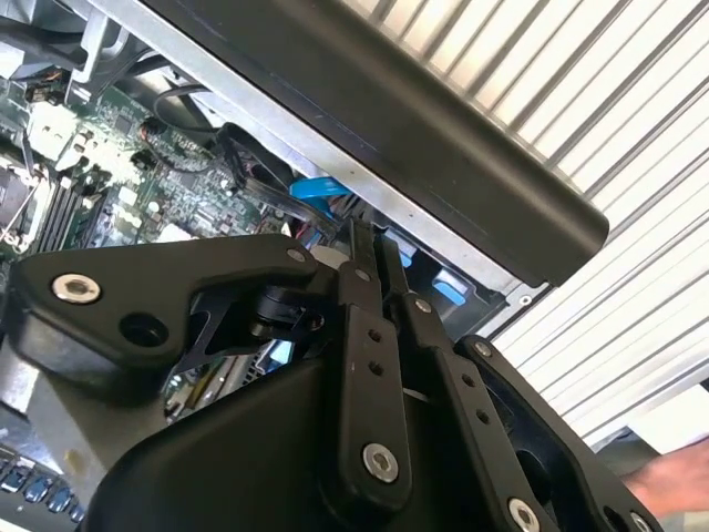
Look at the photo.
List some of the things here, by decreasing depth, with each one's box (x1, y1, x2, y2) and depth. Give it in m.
1. green circuit board: [30, 88, 277, 247], 0.353 m
2. black cable: [167, 81, 212, 129], 0.317 m
3. black cable: [217, 123, 295, 191], 0.315 m
4. black cable: [153, 84, 217, 134], 0.226 m
5. black cable: [0, 16, 83, 44], 0.223 m
6. black cable: [125, 54, 171, 78], 0.203 m

